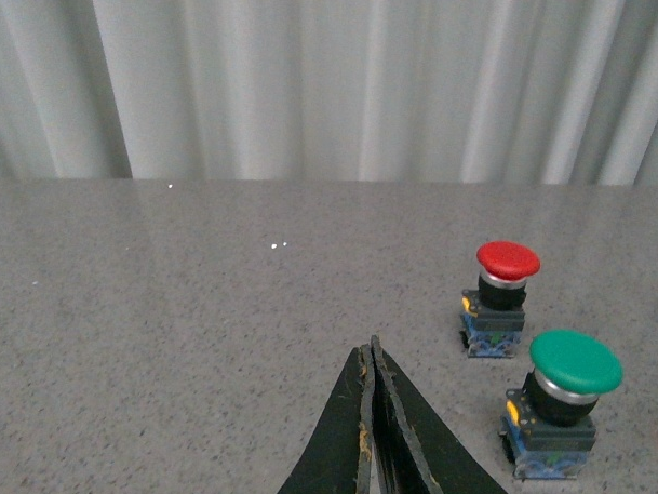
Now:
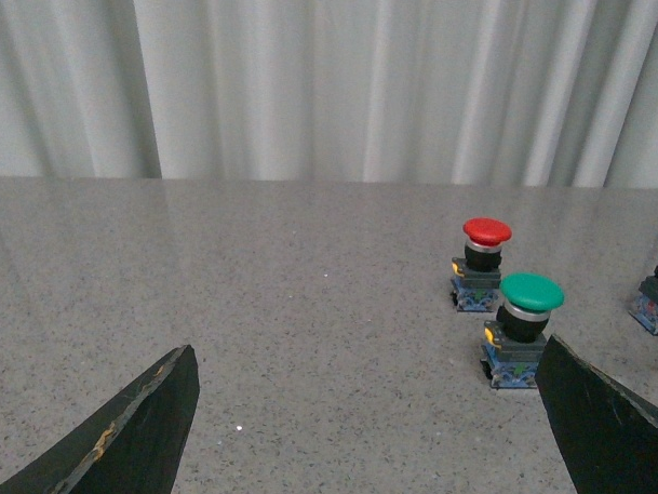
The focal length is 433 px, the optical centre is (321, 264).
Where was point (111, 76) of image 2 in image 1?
[67, 62]
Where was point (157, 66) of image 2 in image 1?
[117, 50]
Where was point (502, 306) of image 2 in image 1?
[532, 375]
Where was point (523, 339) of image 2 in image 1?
[560, 423]
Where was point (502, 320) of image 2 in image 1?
[532, 394]
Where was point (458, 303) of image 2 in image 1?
[470, 346]
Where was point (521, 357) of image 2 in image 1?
[557, 445]
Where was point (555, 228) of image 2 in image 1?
[583, 238]
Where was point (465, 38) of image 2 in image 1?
[476, 12]
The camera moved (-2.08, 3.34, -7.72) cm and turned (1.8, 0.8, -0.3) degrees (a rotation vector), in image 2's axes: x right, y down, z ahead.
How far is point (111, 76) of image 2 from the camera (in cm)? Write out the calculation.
Same point in image 1: (67, 62)
Lens distortion: small
With the camera's turn undone = (67, 62) rotated by (-1.8, -0.8, 0.3) degrees = (63, 75)
Parallax in x = 63 - 111 = -48 px
Pixels from centre = 63 - 321 = -258 px
Depth = (focal length * move right - pixels from centre * move ahead) / parallax = (433 * (-2.08) - (-258) * (-7.72)) / (-48) = (-900.64 - 1991.76) / (-48) = -2892.4 / (-48) = 60.3 cm
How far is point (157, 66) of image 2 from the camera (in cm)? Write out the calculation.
Same point in image 1: (117, 50)
Lens distortion: small
With the camera's turn undone = (117, 50) rotated by (-1.8, -0.8, 0.3) degrees = (114, 64)
Parallax in x = 114 - 157 = -43 px
Pixels from centre = 114 - 321 = -207 px
Depth = (focal length * move right - pixels from centre * move ahead) / parallax = (433 * (-2.08) - (-207) * (-7.72)) / (-43) = (-900.64 - 1598.04) / (-43) = -2498.68 / (-43) = 58.1 cm
